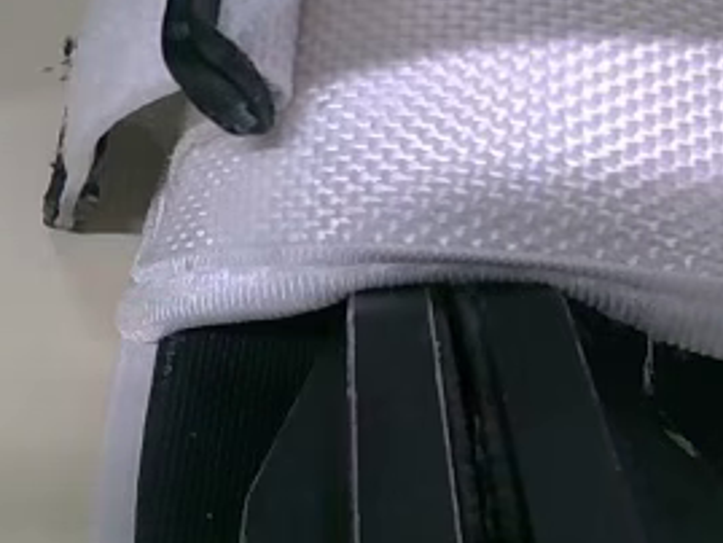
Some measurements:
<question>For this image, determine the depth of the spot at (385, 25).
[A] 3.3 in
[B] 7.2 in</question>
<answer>A</answer>
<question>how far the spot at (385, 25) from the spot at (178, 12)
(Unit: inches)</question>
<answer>0.7 in</answer>
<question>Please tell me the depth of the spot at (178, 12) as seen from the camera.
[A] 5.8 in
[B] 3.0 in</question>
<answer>B</answer>
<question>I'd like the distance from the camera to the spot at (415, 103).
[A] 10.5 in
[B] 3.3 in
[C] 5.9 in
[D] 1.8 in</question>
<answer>B</answer>
